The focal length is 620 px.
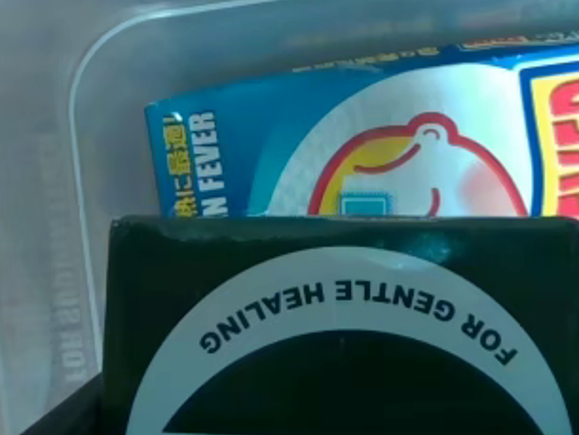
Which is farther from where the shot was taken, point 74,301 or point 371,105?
point 74,301

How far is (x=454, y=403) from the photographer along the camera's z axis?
0.245 feet

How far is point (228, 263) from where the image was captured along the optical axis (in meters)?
0.079

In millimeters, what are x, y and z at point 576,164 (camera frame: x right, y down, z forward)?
(73, -13, 151)

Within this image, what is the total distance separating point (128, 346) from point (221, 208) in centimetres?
7.7

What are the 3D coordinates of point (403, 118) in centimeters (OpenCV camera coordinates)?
(2.9, -2.5, 15.2)

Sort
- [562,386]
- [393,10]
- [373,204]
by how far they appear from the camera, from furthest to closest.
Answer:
[393,10] → [373,204] → [562,386]

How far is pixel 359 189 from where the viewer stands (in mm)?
152

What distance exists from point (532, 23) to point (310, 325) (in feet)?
0.462

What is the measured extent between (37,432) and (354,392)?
3.8 cm

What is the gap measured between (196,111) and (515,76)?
8.1 cm

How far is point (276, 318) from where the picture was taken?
0.077 meters

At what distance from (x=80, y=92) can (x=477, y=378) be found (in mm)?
148

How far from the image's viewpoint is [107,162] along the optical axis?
0.600 ft

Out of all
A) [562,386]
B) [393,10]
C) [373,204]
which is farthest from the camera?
[393,10]

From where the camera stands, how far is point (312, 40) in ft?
0.589

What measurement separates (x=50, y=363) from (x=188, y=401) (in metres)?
0.124

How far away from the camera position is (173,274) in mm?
80

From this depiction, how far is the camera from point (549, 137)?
0.496 feet

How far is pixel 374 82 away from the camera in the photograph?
153 millimetres

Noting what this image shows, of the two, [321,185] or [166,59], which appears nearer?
[321,185]

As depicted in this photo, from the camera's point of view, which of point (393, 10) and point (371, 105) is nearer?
point (371, 105)

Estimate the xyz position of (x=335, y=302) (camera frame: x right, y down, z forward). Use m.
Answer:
(0.006, 0.010, 0.077)
